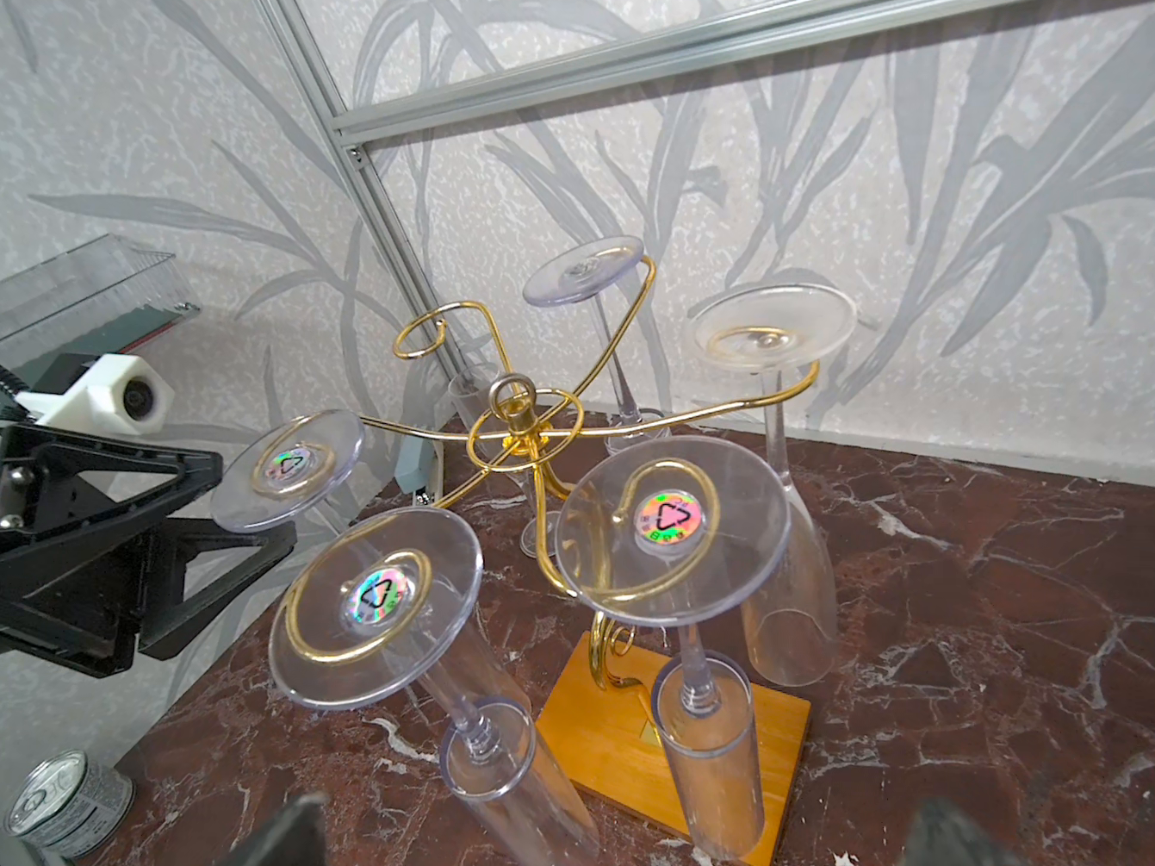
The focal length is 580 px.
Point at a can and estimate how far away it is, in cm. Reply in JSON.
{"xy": [63, 805], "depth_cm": 53.8}
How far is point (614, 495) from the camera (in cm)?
19.3
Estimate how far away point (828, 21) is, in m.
0.440
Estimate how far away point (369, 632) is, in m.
0.179
